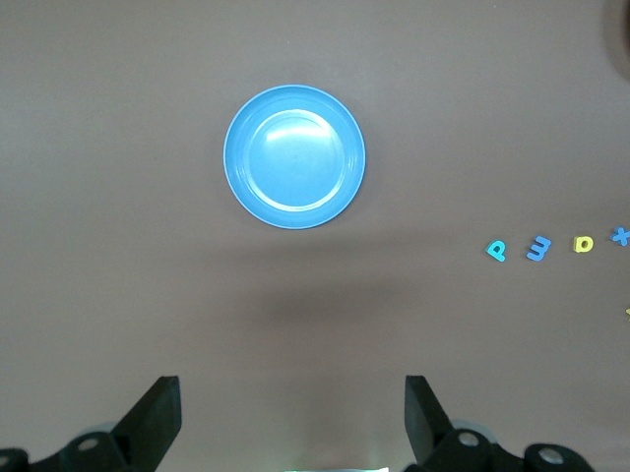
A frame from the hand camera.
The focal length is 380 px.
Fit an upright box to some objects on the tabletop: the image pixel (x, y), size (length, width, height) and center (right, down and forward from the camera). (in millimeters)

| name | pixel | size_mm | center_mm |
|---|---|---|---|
| blue plate | [294, 155] | [193, 192, 17] | [-29, -110, 544] |

